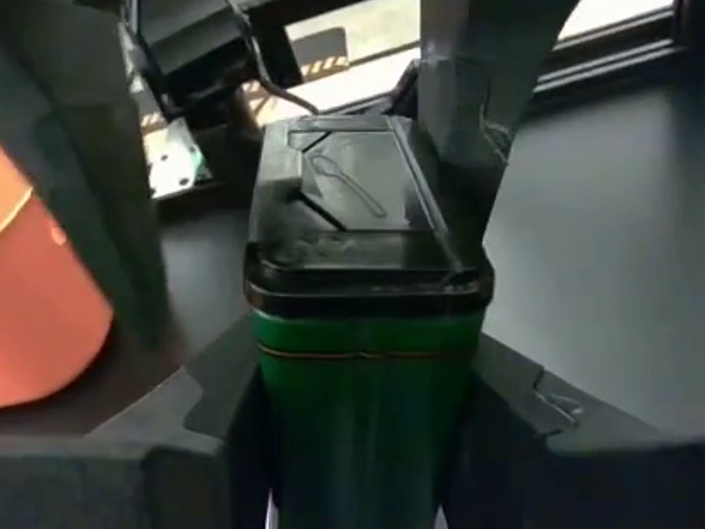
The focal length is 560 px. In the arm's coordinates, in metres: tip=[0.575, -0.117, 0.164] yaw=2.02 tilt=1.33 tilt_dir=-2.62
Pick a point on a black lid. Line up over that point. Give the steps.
Black lid: pixel (361, 252)
Where the gripper would land: (347, 323)
Offset right in the image ≈ 0.008 m
Offset up in the image ≈ -0.022 m, ignoring height (the point only appears above the landing spot because of the viewpoint)
Image right, in the arm's axes = (cos(yaw), sin(yaw)) = (cos(2.02), sin(2.02)) = (-0.434, 0.901)
Image up, in the arm's axes = (-sin(yaw), cos(yaw)) = (-0.901, -0.434)
Move = offset right × image right + offset up × image up = 0.008 × (-0.434, 0.901) + (-0.022) × (-0.901, -0.434) = (0.016, 0.017) m
Goal = tip + move = (0.575, -0.117) + (0.016, 0.017) = (0.591, -0.100) m
Distance to move = √(0.016² + 0.017²) = 0.023 m
Lined up before moving (within 0.02 m)? 0.023 ≥ 0.02, so no
